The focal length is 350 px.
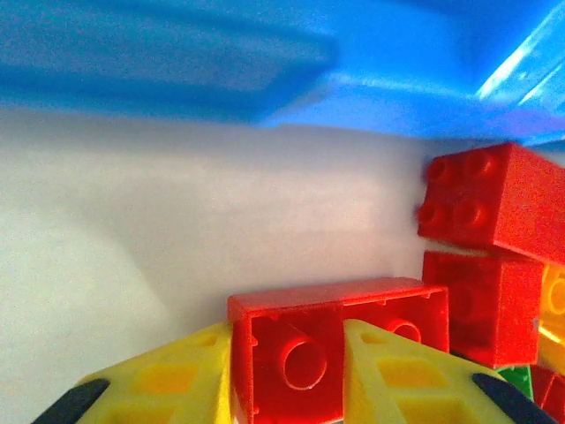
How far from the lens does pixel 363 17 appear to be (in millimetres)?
54

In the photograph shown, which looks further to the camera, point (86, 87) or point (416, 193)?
point (416, 193)

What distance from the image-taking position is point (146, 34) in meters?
0.047

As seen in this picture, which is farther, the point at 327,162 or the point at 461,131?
the point at 327,162

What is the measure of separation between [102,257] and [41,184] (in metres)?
0.024

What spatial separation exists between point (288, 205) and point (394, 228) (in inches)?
1.66

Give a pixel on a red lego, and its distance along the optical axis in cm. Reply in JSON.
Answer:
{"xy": [305, 358], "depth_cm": 8.8}

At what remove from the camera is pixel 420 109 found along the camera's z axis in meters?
0.072

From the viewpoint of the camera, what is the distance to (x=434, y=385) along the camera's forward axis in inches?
2.57

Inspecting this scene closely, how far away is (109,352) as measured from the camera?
0.092m

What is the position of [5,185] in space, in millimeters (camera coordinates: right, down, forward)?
(-68, -6, 84)

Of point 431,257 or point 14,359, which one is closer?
point 14,359

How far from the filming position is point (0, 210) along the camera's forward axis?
0.275 ft

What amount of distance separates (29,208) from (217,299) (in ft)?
0.178

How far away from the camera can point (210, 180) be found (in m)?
0.102

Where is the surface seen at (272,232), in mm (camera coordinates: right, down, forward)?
(-3, 7, 109)

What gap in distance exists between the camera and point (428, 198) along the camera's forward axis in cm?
12.8
